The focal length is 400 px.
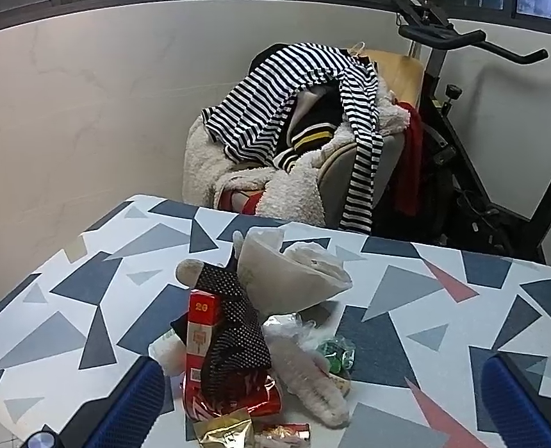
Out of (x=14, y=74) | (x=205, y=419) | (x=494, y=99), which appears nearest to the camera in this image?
(x=205, y=419)

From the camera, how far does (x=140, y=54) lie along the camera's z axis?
112.8 centimetres

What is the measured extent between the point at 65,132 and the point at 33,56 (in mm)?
277

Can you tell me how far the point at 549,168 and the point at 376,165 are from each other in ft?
2.27

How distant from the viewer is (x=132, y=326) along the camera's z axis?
513 millimetres

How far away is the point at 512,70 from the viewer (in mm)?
1154

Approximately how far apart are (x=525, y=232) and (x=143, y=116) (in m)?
1.24

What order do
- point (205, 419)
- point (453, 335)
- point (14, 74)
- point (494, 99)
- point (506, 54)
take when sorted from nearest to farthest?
1. point (205, 419)
2. point (453, 335)
3. point (14, 74)
4. point (506, 54)
5. point (494, 99)

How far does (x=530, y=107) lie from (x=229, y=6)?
1087 millimetres

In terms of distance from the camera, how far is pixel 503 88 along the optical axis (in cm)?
120.4

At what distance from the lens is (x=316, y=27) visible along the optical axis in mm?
1345

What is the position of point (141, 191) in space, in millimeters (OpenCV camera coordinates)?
(-467, -117, 1321)

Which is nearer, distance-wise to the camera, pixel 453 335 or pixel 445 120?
pixel 453 335

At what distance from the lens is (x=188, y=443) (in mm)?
353

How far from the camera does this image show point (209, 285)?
1.131 ft

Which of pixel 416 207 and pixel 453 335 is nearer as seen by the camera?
pixel 453 335

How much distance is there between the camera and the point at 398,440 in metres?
0.34

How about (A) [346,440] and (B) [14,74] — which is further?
(B) [14,74]

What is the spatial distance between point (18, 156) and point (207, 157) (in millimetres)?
638

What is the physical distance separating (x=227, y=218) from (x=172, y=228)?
4.57 inches

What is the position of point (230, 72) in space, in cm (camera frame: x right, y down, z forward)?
(-16.2, -51.9, 128.5)

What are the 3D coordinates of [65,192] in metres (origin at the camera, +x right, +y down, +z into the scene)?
(-0.713, -0.114, 1.195)

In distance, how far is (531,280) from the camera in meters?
0.59
